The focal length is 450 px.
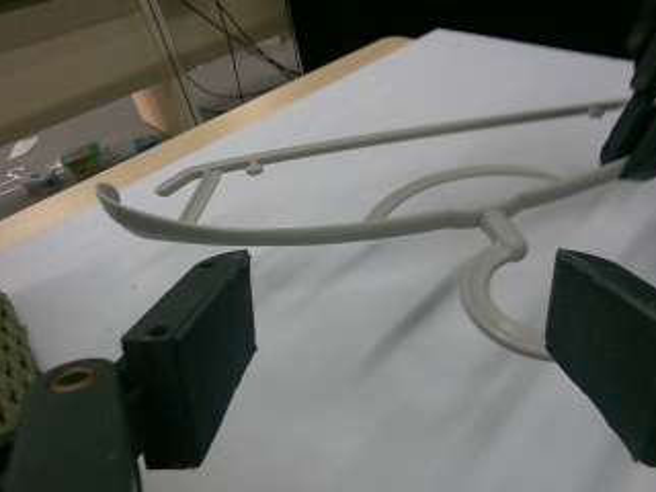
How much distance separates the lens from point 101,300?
324 millimetres

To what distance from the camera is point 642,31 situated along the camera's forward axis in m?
0.218

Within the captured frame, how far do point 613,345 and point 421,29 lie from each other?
135.4 cm

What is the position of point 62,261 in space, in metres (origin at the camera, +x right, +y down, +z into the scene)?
(-0.206, 0.012, 0.365)

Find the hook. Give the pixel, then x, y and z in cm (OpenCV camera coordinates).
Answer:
[486,302], at (9.6, 3.4, 26.1)

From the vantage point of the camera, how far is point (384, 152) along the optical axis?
0.407 m

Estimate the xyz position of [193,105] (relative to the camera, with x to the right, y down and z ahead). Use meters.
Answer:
(-0.497, -0.525, 1.707)

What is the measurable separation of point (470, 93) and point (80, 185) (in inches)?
16.80

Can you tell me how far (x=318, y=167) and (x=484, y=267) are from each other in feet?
0.618

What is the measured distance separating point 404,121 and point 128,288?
291 mm

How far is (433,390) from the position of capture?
22.8cm

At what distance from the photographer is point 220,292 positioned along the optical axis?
8.3 centimetres

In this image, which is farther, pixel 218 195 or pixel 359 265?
pixel 218 195

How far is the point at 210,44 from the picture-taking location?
5.284 ft

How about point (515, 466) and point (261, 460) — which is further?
point (261, 460)

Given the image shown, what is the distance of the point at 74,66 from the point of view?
141.9 cm

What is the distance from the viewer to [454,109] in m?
0.444

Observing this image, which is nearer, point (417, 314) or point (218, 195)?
point (417, 314)
